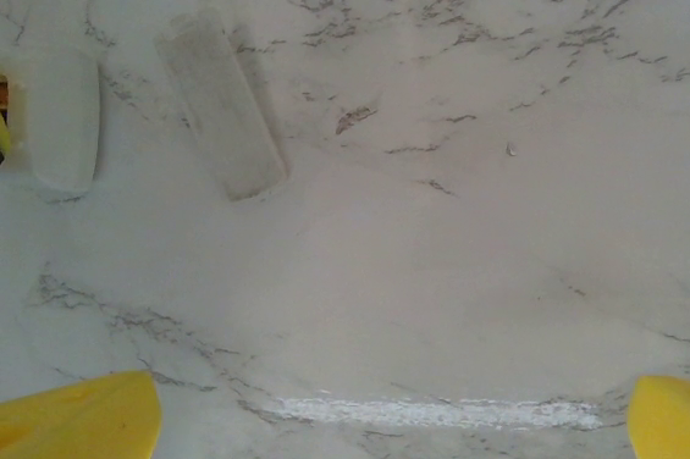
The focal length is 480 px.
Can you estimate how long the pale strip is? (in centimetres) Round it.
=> 7 centimetres
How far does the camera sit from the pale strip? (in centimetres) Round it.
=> 15 centimetres
